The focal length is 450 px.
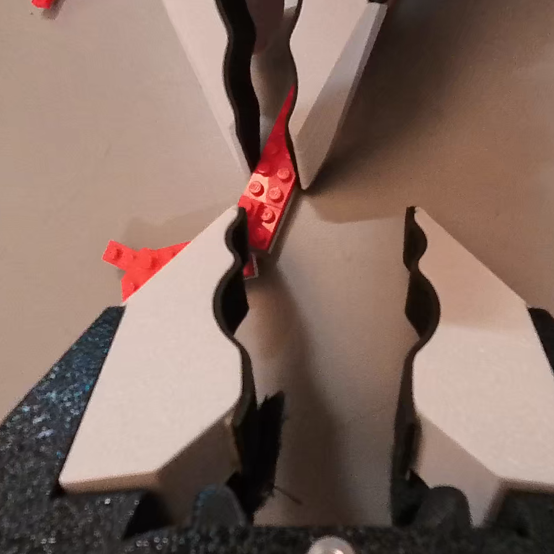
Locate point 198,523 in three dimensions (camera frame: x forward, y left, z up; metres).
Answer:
(0.060, 0.009, -0.031)

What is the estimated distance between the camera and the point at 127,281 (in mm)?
168

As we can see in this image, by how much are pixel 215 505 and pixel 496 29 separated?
0.176 m

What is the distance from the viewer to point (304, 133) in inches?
5.47

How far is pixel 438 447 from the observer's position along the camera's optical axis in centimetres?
6.7

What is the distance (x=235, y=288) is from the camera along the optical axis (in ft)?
0.351

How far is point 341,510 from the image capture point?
0.455 feet

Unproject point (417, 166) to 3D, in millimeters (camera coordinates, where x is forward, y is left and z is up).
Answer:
(152, -51, 40)

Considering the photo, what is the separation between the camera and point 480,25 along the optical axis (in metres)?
0.154

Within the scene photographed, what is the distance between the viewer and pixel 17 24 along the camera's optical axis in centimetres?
22.6

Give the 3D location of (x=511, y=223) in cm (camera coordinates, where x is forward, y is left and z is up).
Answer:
(13.8, -7.8, 1.8)

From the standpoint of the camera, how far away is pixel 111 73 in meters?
0.203

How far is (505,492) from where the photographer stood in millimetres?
60
